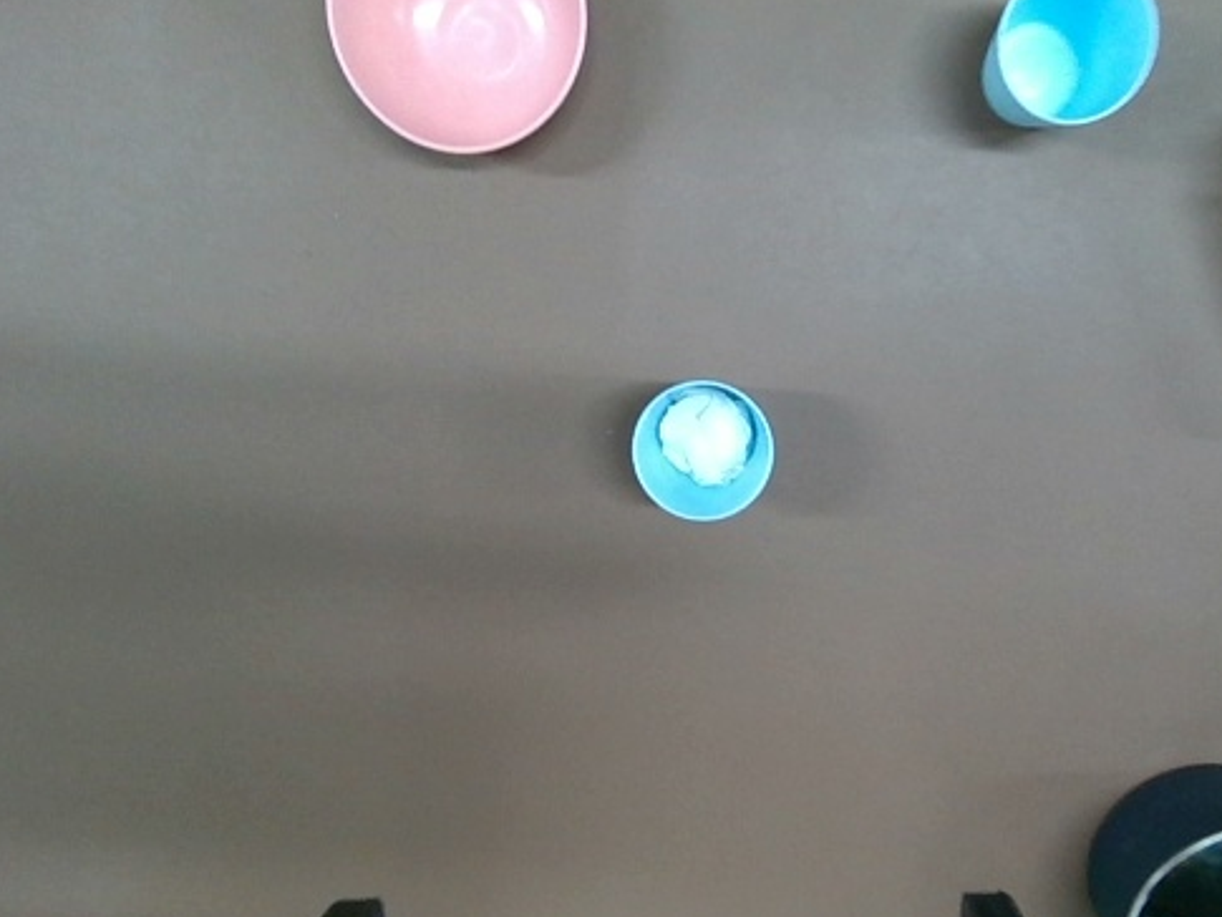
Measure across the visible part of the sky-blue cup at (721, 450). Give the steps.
Physical span ≈ 8.6 cm
Opposite edges: (633, 450), (774, 450)
Span in the image = 774 - 633 = 141 px
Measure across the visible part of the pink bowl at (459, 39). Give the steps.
Physical span ≈ 13.2 cm
Opposite edges: (336, 49), (583, 49)
Span in the image = 583 - 336 = 247 px
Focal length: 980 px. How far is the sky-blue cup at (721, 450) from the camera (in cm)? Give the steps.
Depth = focal length · physical span / span in the image = 980 · 8.6 / 141 = 59.8 cm
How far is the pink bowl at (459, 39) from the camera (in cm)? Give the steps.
Depth = focal length · physical span / span in the image = 980 · 13.2 / 247 = 52.4 cm
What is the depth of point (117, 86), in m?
0.567
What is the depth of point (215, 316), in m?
0.603
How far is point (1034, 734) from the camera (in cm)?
66.5
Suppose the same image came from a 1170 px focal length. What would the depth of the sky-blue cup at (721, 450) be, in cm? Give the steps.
Depth = focal length · physical span / span in the image = 1170 · 8.6 / 141 = 71.4 cm
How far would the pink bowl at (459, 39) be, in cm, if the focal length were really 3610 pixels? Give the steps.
Depth = focal length · physical span / span in the image = 3610 · 13.2 / 247 = 192.9 cm
